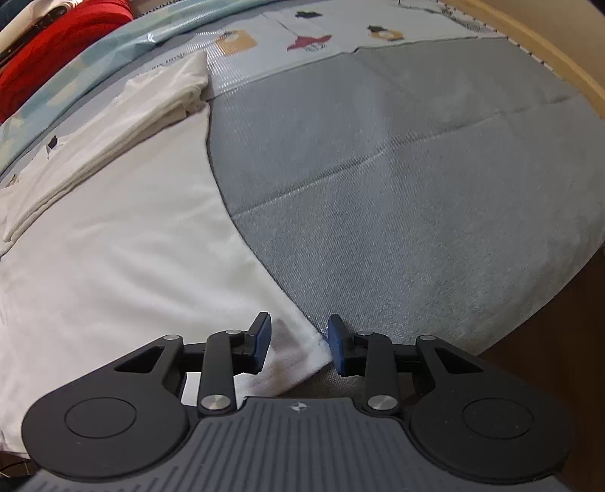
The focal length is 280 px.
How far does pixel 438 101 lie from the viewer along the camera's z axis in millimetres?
256

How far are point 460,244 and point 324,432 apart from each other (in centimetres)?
18.3

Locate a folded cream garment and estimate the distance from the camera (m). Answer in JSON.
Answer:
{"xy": [114, 133], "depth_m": 0.315}

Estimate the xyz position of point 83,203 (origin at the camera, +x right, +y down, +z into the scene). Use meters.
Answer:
(-0.268, -0.064, 0.273)

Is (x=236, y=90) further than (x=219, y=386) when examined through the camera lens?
Yes

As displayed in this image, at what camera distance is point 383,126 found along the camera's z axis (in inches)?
9.69

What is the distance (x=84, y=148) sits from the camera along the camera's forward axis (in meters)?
0.34

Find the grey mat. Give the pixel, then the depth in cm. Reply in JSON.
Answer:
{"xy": [416, 189], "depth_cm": 21.1}

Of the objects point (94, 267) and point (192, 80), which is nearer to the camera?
point (94, 267)

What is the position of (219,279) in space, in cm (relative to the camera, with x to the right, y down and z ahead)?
(-5.9, 1.8, 20.3)

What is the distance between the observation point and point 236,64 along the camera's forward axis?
0.35m

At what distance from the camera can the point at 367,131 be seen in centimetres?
24.6

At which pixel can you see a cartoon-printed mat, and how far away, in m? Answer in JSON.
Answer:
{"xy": [310, 42], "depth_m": 0.353}

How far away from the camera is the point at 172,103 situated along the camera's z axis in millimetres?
287

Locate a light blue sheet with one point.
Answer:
(114, 42)

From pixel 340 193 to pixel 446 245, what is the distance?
3.62 inches

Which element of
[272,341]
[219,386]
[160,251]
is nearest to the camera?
[219,386]

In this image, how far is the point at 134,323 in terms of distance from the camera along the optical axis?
0.641ft

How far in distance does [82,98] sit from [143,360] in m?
0.76

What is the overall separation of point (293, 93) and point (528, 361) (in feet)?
1.13

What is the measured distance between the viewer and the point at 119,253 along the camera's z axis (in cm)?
22.8
